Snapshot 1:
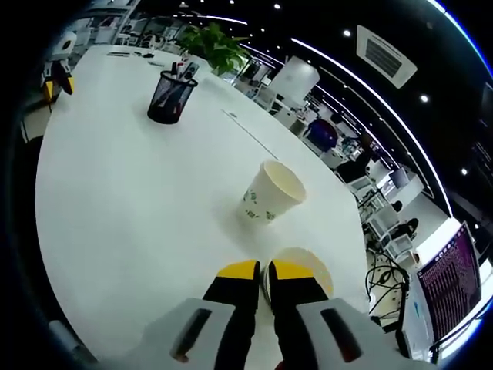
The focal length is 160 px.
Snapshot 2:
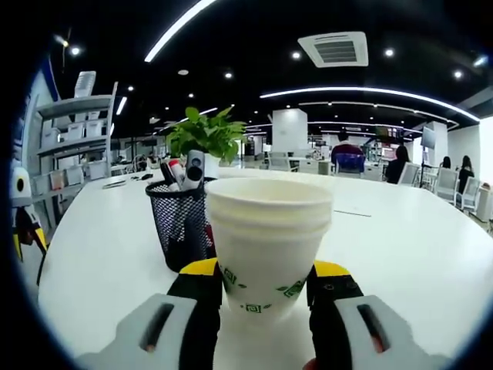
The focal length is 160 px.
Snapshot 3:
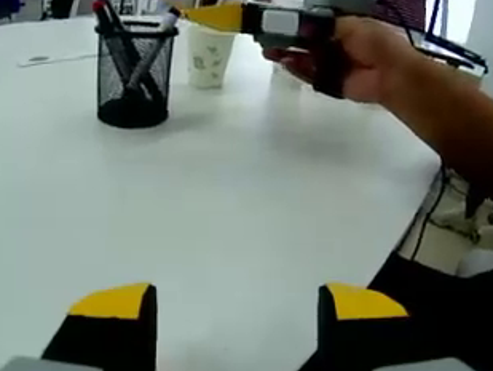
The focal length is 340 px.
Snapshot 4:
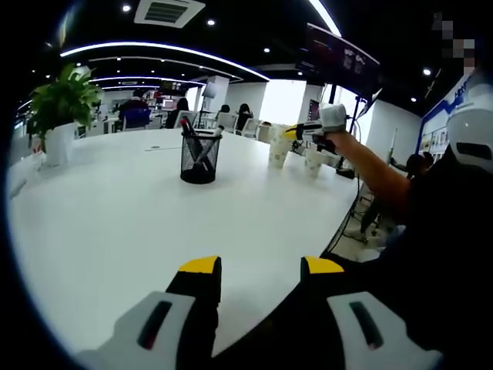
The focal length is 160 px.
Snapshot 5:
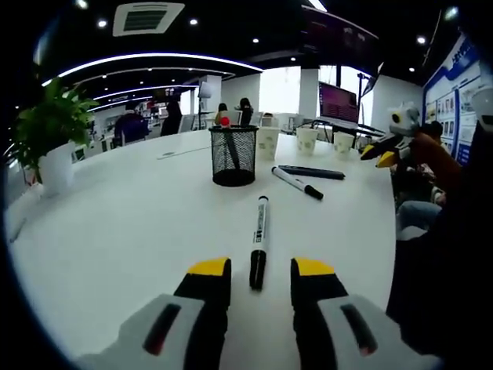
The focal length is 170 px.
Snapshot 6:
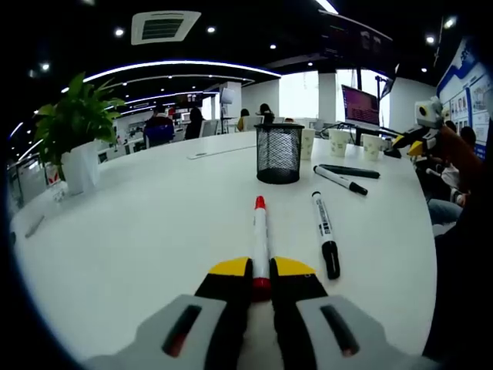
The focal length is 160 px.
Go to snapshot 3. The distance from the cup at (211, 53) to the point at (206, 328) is 37.6 cm.
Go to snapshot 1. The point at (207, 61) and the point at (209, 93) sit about 18.8 cm from each other.
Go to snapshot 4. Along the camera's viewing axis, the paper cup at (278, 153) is 52.0 cm out.
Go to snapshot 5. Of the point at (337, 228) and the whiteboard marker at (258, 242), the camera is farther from the point at (337, 228).
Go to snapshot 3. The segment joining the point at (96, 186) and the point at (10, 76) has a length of 34.2 cm.
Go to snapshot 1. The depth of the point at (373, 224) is 244.6 cm.
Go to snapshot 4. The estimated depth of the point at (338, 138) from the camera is 38.3 cm.
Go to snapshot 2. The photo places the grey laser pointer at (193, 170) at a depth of 13.7 cm.
